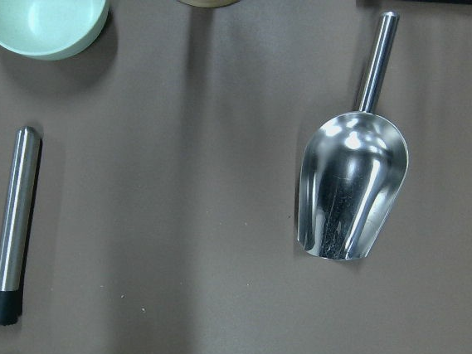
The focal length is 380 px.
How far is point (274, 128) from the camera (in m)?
0.404
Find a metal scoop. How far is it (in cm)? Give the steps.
Location: (354, 161)
Endpoints: (327, 122), (407, 157)
Size in the image = √((407 − 327)² + (157 − 122)²) = 87 px
Physical size ≈ 8.0 cm
Depth = focal length × physical size / size in the image = 380 × 8.0 / 87 = 34.9 cm
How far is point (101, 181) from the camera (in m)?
0.413
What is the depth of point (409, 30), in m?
0.400
